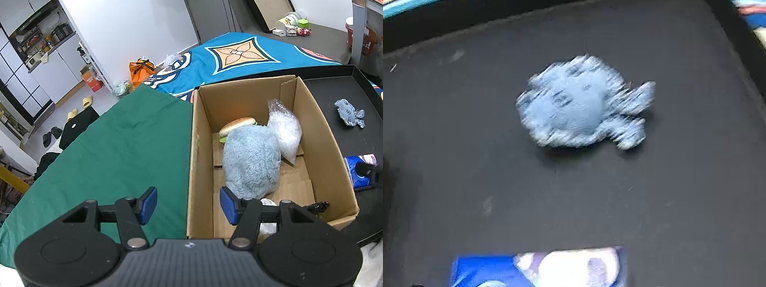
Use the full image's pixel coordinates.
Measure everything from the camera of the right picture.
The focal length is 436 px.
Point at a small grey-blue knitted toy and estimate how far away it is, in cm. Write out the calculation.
Position in the image: (584, 107)
Endpoints: (516, 99), (652, 104)
Span in the image = √((652 - 516)² + (104 - 99)²) = 136 px
Real span ≈ 7.3 cm
Distance = focal length × real span / span in the image = 436 × 7.3 / 136 = 23.4 cm
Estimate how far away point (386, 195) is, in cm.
24.4
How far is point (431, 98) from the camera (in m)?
0.29
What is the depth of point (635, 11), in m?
0.29
